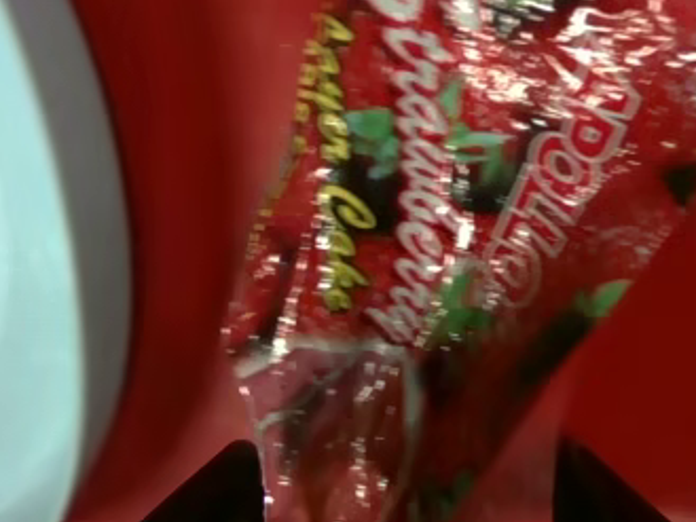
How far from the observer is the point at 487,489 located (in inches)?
4.04

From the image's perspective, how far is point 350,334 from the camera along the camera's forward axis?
0.09 meters

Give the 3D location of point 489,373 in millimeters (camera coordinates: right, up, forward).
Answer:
(18, -14, 85)

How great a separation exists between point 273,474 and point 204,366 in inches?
1.16

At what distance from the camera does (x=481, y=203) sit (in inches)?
3.07

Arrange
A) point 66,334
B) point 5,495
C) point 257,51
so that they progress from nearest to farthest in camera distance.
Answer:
point 257,51, point 66,334, point 5,495

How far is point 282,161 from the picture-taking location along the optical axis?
98 mm

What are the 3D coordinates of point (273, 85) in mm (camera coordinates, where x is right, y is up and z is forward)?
(-10, 25, 96)

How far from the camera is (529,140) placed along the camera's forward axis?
0.243ft

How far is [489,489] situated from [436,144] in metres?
0.05

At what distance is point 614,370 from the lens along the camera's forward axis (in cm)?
8.8

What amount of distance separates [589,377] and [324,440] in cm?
3.6

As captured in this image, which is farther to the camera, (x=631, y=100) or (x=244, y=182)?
(x=244, y=182)

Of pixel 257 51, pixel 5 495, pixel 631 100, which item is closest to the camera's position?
pixel 631 100

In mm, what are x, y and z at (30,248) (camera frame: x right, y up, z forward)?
(-55, 2, 124)

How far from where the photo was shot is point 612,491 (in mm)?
75

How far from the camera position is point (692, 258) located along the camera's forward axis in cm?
7.9

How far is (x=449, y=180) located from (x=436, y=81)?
11mm

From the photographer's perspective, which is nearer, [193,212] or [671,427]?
[671,427]

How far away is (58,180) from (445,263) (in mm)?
55

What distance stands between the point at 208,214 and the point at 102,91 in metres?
0.03

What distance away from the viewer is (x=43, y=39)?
0.10 meters

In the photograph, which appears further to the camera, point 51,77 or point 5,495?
point 5,495
